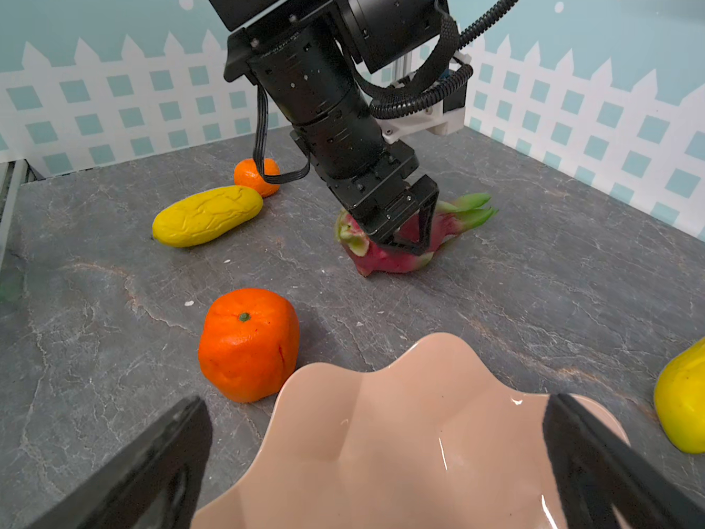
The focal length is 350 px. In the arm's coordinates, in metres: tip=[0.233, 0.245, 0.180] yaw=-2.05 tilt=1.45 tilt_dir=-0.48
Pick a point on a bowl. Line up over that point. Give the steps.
Bowl: at (426, 341)
Spot straight below the gripper: below the image
Offset right in the image ≈ 0.041 m
Offset up in the image ≈ 0.108 m
Image right, in the arm's axes = (cos(yaw), sin(yaw)) = (cos(-2.05), sin(-2.05)) = (-0.461, -0.887)
Image up, in the arm's axes = (-sin(yaw), cos(yaw)) = (0.887, -0.461)
Move = offset right × image right + offset up × image up = 0.041 × (-0.461, -0.887) + 0.108 × (0.887, -0.461) = (0.077, -0.086) m
New position = tip + move = (0.233, 0.245) + (0.077, -0.086) = (0.310, 0.159) m
Distance to move = √(0.077² + (-0.086)²) = 0.115 m
Already lined up (within 0.02 m)? 0.115 ≥ 0.02, so no
